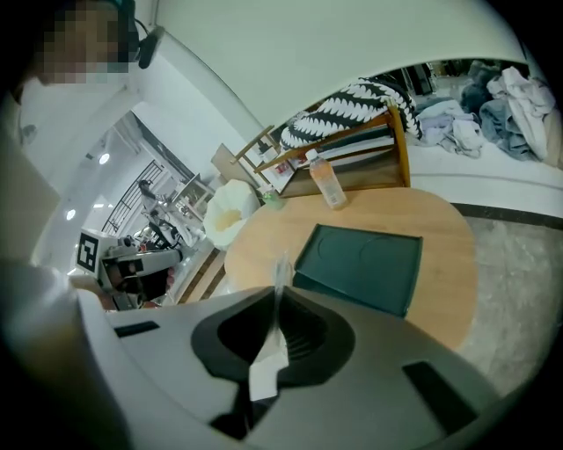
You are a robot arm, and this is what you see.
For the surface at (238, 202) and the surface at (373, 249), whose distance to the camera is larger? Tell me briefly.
It would be the surface at (238, 202).
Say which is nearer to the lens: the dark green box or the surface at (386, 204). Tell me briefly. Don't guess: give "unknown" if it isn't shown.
Going with the dark green box.
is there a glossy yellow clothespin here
no
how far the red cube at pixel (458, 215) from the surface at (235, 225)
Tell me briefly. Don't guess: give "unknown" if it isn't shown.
unknown
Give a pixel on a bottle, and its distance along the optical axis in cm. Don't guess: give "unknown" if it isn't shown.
(325, 180), 36.9 centimeters
